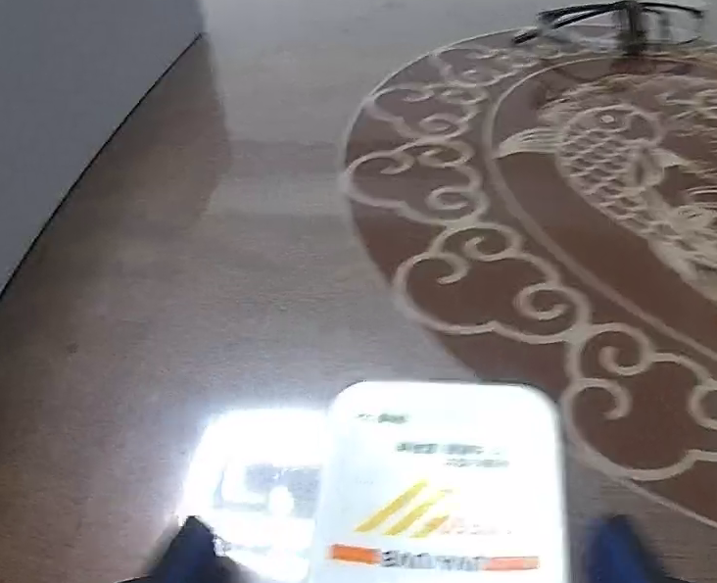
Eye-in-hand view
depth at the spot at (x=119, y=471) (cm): 15
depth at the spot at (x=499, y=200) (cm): 22
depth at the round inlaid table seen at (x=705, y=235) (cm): 20
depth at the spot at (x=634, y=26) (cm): 32
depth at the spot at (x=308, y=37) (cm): 36
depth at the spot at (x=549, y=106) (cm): 27
